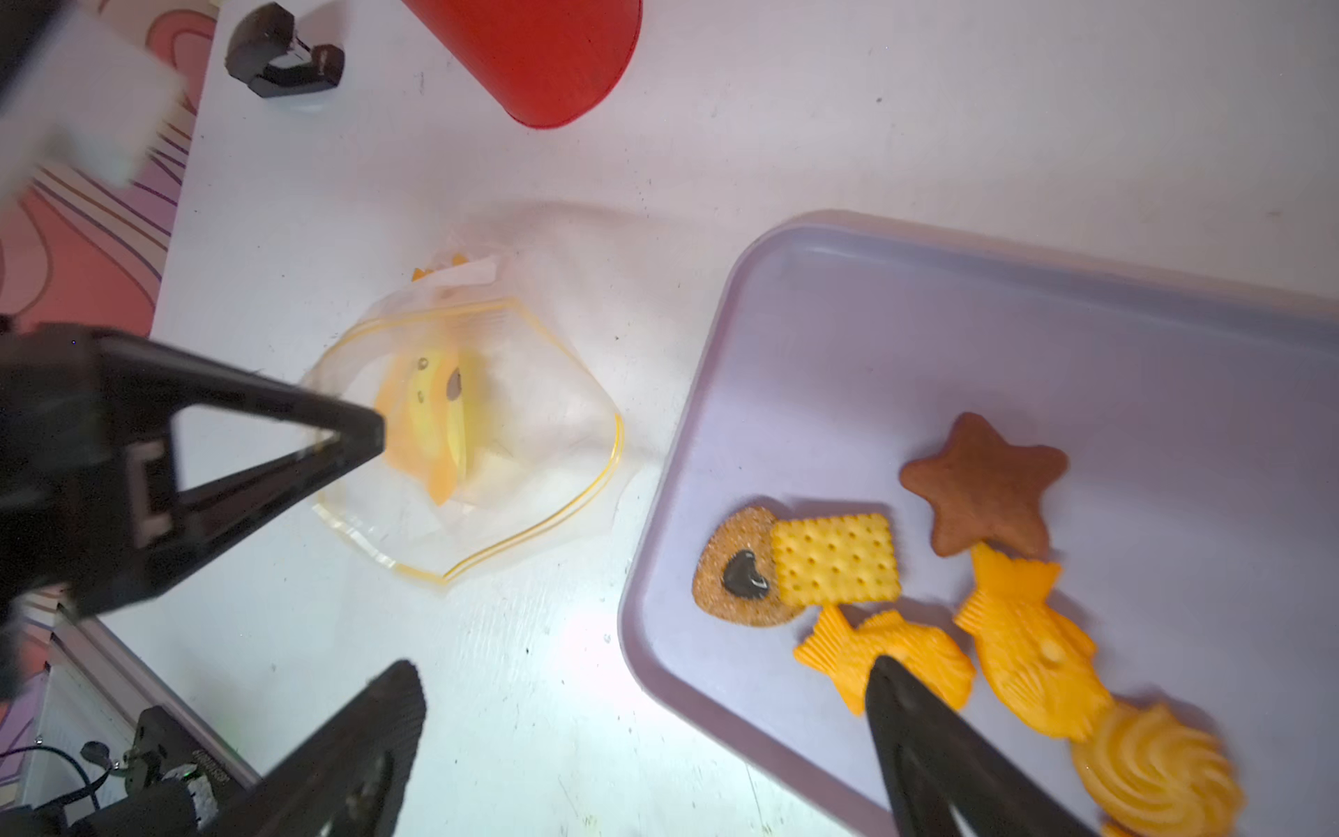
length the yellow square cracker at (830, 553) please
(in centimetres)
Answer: ~5.0 cm.
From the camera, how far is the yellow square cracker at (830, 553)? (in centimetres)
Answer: ~20.4 cm.
